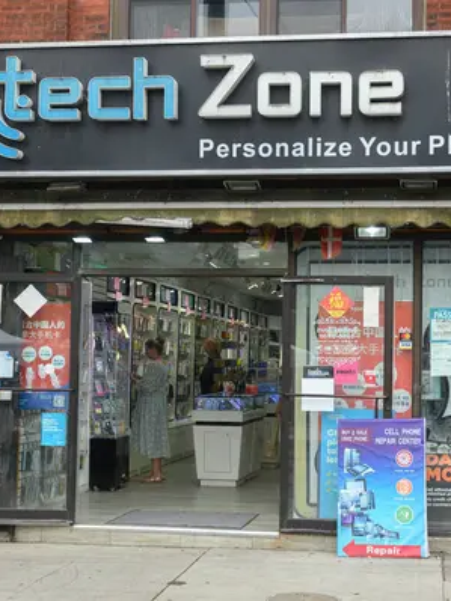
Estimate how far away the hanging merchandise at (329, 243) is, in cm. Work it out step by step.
Opposite edges: (330, 226), (331, 259)
True size ≈ 30.9 cm
Size in the image = √((331 − 330)² + (259 − 226)²) = 33 px
Focal length ≈ 970 px
Distance from the camera = focal length × true size ÷ size in the image = 970 × 30.9 ÷ 33 = 908.3 cm
